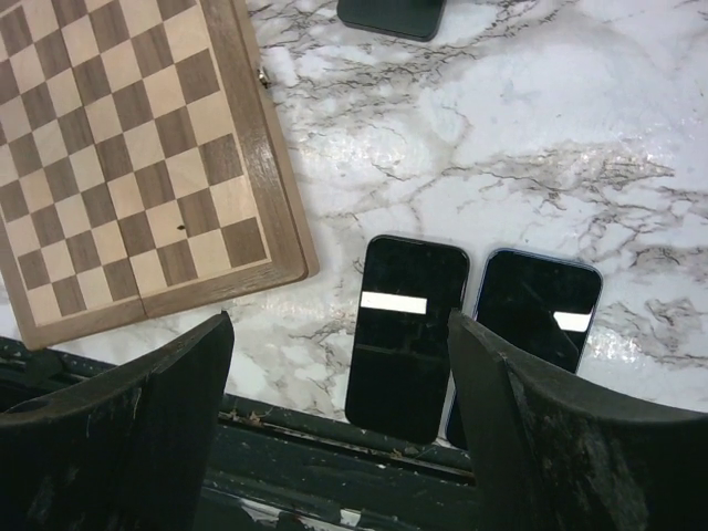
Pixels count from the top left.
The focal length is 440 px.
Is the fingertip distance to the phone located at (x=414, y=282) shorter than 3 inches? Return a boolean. false
